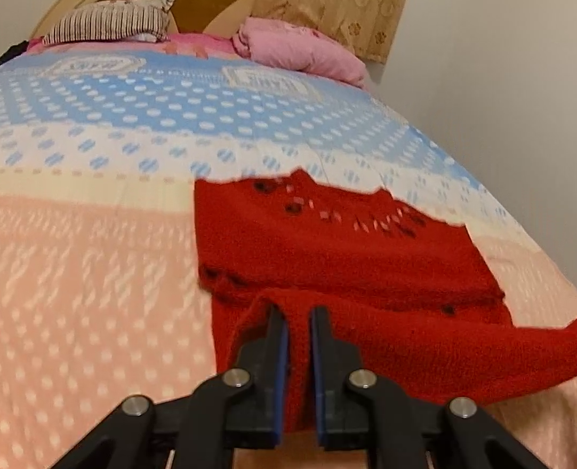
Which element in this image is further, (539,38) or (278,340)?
(539,38)

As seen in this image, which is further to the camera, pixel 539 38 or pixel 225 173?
pixel 539 38

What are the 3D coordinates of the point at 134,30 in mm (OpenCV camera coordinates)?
(-689, -898, 1121)

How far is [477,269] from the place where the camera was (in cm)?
39.3

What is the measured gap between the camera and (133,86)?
26.28 inches

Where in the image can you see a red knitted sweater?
(351, 240)

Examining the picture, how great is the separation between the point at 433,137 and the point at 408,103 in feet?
0.964

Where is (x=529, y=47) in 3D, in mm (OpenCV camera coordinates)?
(1261, -984, 1148)

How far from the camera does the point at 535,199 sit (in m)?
1.262

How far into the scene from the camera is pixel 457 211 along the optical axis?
1.854 feet

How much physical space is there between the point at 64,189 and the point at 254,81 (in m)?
0.727

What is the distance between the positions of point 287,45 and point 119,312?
1256 millimetres

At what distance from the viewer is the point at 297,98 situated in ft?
2.838

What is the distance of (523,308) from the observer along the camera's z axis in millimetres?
375

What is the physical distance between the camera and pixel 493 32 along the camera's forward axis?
1.359 metres

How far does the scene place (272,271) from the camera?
0.975ft

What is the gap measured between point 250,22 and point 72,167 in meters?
1.373

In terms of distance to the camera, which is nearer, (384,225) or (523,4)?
(384,225)
